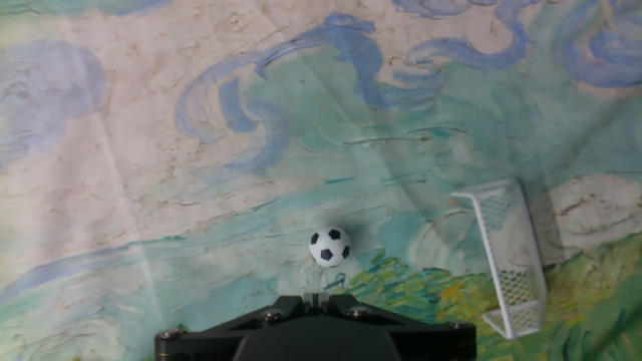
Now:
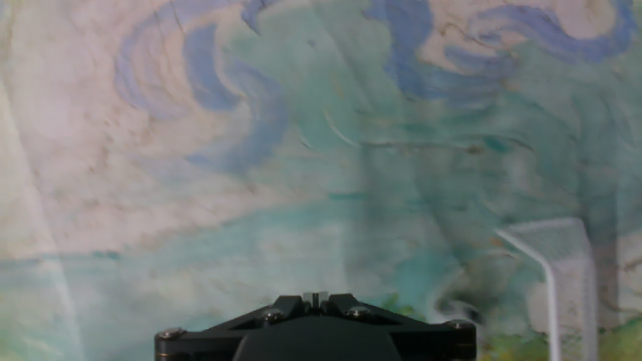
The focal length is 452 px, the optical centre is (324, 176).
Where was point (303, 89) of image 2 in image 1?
[299, 111]
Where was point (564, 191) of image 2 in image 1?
[498, 161]
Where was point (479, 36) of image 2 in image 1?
[416, 62]
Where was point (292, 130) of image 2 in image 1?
[295, 139]
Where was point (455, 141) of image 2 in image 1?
[411, 134]
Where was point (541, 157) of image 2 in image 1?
[476, 138]
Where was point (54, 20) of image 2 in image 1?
[137, 86]
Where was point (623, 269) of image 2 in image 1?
[559, 214]
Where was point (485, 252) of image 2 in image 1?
[446, 213]
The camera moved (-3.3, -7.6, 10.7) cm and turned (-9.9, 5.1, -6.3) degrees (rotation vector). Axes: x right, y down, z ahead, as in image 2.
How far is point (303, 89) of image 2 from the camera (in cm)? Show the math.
In image 1: (299, 111)
Lens distortion: small
Without the rotation = (299, 111) rotated by (9.9, -5.1, 6.3) degrees = (269, 23)
Disparity in y = 23 - 89 = -66 px
Pixels from centre = 23 - 176 = -153 px
Depth = (focal length × move down - pixels from centre × move ahead) / disparity = (452 × (-7.6) - (-153) × 10.7) / (-66) = (-3435.2 - (-1637.1)) / (-66) = -1798.1 / (-66) = 27.2 cm
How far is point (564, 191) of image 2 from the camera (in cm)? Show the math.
In image 1: (498, 161)
Lens distortion: small
Without the rotation = (498, 161) rotated by (9.9, -5.1, 6.3) degrees = (461, 100)
Disparity in x = 461 - 564 = -103 px
Pixels from centre = 461 - 324 = 137 px
Depth = (focal length × move right - pixels from centre × move ahead) / disparity = (452 × (-3.3) - 137 × 10.7) / (-103) = (-1491.6 - 1465.9) / (-103) = -2957.5 / (-103) = 28.7 cm
